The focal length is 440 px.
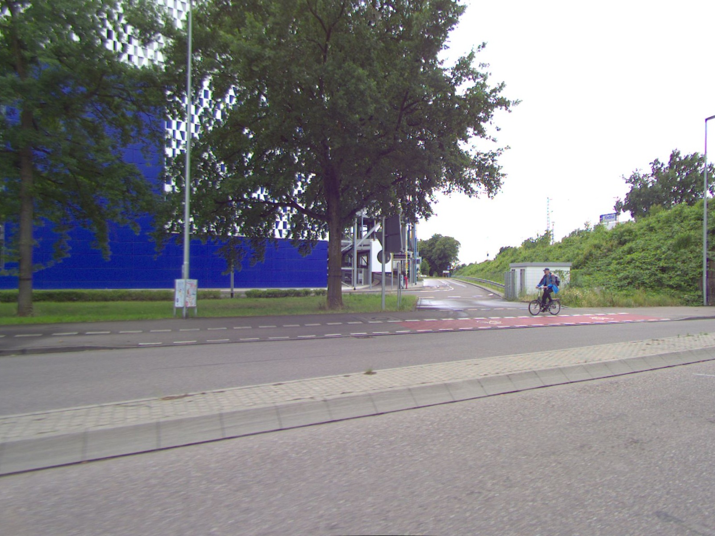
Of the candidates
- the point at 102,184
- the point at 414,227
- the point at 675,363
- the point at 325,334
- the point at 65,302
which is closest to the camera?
the point at 675,363

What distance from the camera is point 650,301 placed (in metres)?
22.3

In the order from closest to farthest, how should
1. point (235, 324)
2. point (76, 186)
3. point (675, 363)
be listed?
point (675, 363), point (235, 324), point (76, 186)

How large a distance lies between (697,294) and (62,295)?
3333 centimetres

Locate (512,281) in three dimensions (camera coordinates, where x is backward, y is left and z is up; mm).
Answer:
(-29991, -10872, -911)

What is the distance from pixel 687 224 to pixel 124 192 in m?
32.6

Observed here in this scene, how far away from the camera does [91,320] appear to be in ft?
44.2

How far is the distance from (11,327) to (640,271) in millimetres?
29175

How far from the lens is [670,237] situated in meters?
26.5

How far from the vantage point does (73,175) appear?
1811 cm

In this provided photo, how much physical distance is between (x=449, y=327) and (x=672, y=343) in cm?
624

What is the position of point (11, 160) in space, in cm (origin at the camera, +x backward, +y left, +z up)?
(-1698, 1251, 377)

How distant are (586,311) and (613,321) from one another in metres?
2.84

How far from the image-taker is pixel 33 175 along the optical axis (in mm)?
16395

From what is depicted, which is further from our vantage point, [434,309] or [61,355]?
[434,309]

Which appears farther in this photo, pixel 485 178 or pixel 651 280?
pixel 651 280

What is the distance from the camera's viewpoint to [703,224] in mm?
25751

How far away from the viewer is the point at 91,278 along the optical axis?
35927 mm

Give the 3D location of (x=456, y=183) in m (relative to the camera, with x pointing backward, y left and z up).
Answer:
(-23.78, -5.47, 4.43)

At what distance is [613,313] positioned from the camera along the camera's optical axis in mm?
17090

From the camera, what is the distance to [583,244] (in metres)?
39.9

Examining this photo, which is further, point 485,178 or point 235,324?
point 485,178

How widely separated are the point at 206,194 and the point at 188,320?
5.94 m
